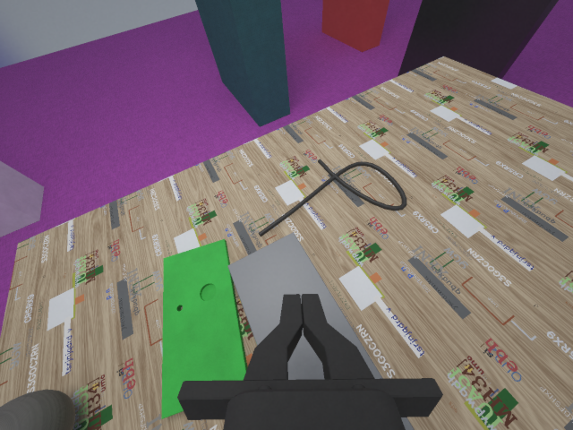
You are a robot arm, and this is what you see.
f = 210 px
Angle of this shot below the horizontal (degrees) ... 58°
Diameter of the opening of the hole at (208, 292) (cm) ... 2 centimeters
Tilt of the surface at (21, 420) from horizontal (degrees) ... 50°
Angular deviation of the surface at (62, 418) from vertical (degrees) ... 2°
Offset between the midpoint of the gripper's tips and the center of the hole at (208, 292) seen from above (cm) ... 12 centimeters
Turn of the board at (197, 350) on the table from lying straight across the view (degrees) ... 73°
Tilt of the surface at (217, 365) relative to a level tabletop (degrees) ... 0°
